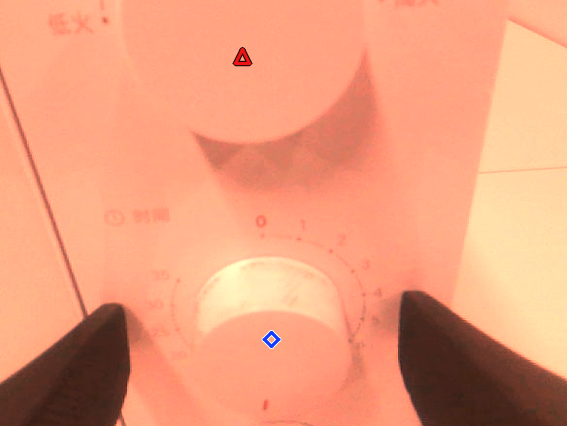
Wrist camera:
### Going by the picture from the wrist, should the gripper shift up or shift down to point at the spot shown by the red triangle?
Up.

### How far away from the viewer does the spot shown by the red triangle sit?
7.4 cm.

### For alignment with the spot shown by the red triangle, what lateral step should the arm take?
0.3 cm to the left.

